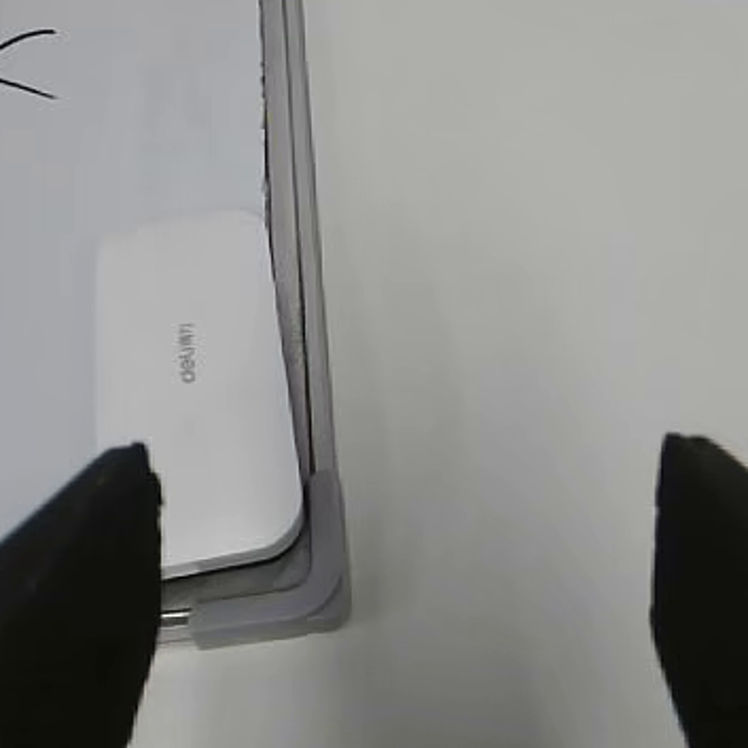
Question: How far should the jaws open to grab the eraser seen at <200, 393>?
Answer: around 61 mm

Question: Looking at this photo, what's the depth of the eraser seen at <200, 393>?
Answer: around 341 mm

